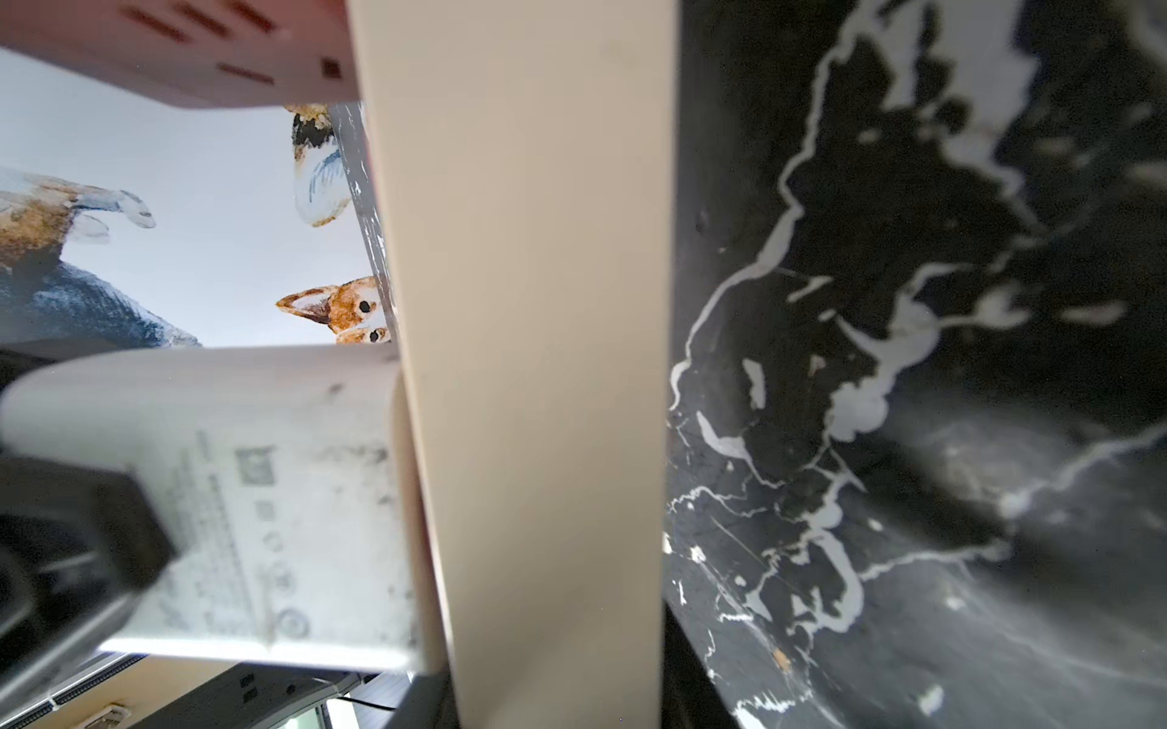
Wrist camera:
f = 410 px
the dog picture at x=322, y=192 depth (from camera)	43 centimeters
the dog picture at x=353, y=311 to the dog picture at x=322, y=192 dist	14 centimeters
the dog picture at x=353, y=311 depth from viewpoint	53 centimeters
